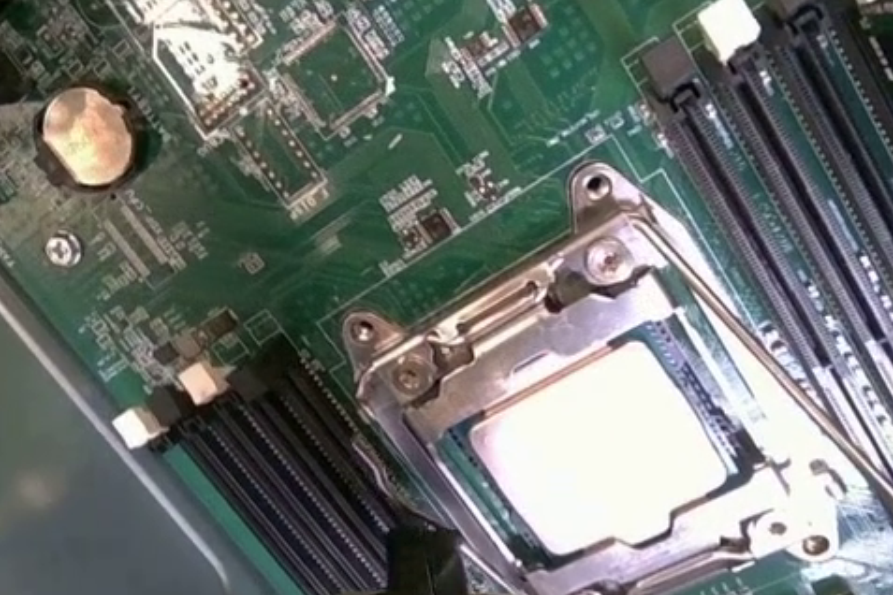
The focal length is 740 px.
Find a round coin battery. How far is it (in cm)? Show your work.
Location: (83, 131)
Edges: (58, 92), (123, 176)
Size in pixels = sqrt((123 - 58)**2 + (176 - 92)**2) = 106 px
Physical size ~ 2.1 cm
Distance from the camera = focal length * physical size / size in pixels = 740 * 2.1 / 106 = 14.7 cm
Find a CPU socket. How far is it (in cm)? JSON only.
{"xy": [592, 290], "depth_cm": 14.5}
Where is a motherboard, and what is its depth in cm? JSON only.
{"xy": [332, 131], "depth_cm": 14.8}
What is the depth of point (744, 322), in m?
0.14
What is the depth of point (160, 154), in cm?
15.6
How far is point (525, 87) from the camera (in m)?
0.14
